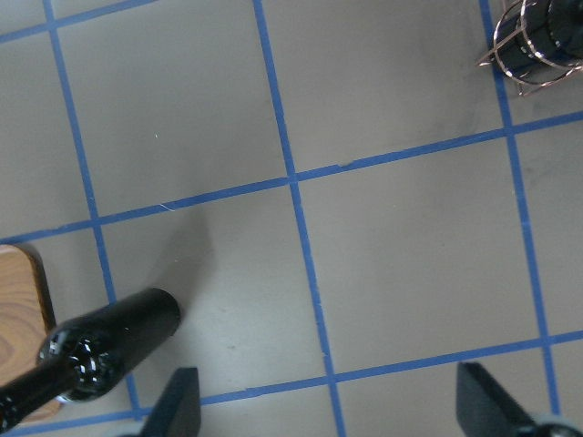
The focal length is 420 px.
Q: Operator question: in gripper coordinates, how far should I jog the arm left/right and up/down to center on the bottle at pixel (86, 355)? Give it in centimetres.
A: Left: 17.7 centimetres; down: 7.0 centimetres.
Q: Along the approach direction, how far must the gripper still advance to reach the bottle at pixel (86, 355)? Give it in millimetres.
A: 168 millimetres.
